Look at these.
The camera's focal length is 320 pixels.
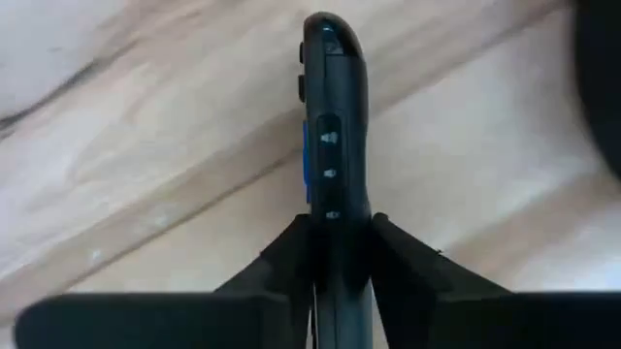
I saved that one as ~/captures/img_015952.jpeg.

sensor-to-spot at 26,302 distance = 6 in
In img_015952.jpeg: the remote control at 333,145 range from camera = 4 in
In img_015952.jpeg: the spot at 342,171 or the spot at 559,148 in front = the spot at 342,171
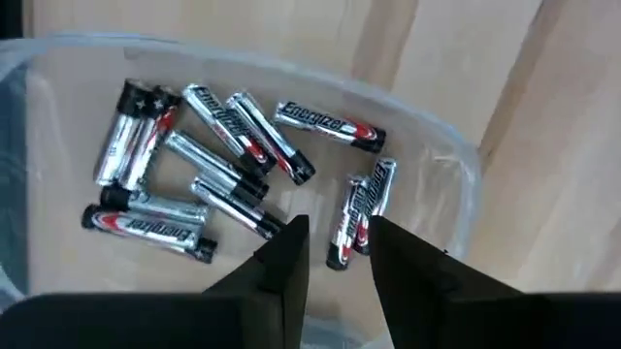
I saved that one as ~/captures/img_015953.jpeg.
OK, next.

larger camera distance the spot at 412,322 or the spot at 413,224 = the spot at 413,224
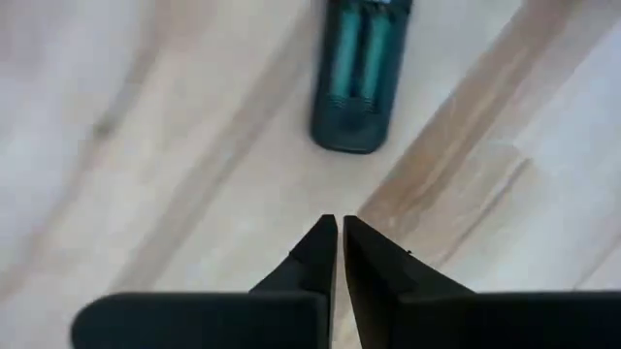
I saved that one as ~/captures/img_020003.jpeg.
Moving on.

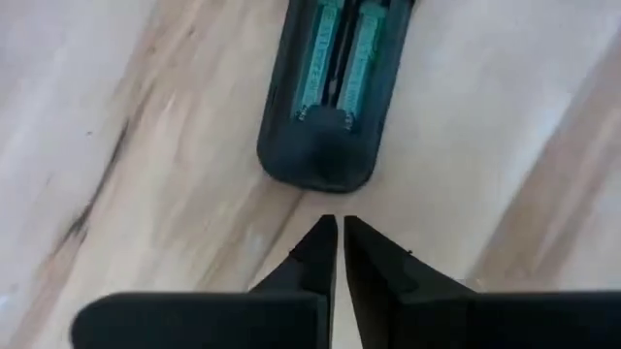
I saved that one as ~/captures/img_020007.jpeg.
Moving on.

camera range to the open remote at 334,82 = 5 in
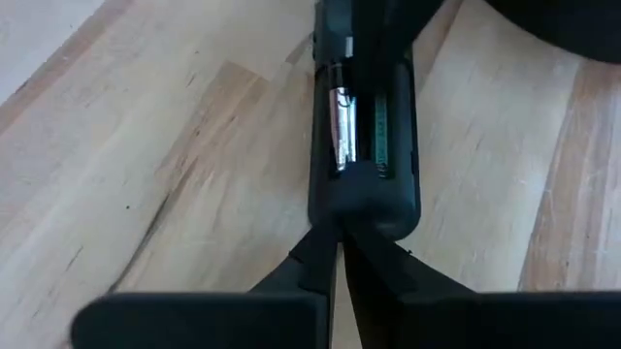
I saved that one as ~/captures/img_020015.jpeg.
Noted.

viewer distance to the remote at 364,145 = 5 in
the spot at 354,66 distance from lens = 5 in
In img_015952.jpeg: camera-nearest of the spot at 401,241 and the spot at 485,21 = the spot at 401,241
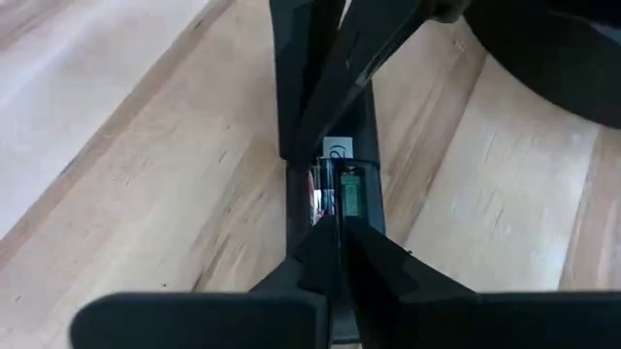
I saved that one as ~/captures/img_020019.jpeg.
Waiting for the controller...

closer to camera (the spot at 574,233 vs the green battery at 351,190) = the green battery at 351,190
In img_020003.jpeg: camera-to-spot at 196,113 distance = 8 in
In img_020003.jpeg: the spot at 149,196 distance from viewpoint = 8 in
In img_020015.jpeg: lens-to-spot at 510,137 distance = 6 in
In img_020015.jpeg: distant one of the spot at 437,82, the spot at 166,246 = the spot at 437,82
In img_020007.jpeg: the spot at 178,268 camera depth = 5 in
